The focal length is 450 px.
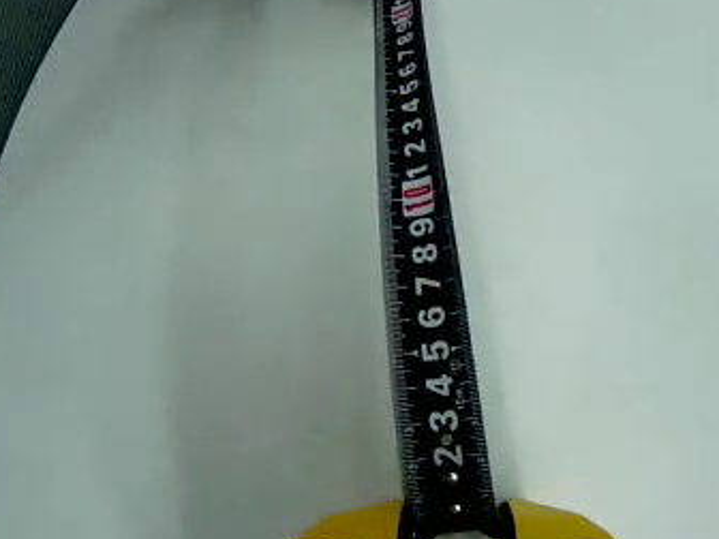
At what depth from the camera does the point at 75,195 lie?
0.197m

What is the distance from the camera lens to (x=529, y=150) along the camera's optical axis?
0.516ft

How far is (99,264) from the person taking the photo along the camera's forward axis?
0.178 m

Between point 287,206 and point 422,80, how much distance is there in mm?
71

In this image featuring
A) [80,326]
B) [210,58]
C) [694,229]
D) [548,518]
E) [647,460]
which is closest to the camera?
[548,518]

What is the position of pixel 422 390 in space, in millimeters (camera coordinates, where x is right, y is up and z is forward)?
(17, -33, 121)

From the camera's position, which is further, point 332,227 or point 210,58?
point 210,58

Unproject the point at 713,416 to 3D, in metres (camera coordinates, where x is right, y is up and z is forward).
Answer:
(0.116, -0.050, 0.112)

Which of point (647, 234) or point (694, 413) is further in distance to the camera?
point (647, 234)

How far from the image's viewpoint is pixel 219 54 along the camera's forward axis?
8.23 inches

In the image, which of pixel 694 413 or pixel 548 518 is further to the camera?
pixel 694 413

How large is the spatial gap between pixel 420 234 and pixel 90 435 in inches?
5.98

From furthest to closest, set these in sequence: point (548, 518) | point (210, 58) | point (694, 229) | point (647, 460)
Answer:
1. point (210, 58)
2. point (694, 229)
3. point (647, 460)
4. point (548, 518)

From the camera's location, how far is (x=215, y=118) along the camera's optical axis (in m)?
0.191

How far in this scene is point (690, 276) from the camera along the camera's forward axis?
0.424 feet

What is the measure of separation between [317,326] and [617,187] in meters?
0.119

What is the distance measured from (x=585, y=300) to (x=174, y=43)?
0.809 ft

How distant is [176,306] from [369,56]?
131 mm

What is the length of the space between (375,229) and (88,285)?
130 millimetres

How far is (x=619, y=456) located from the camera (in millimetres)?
116

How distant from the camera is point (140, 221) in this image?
180 millimetres

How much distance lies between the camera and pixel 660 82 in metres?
0.159

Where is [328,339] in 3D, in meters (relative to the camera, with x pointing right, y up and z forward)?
(-0.010, -0.022, 0.147)
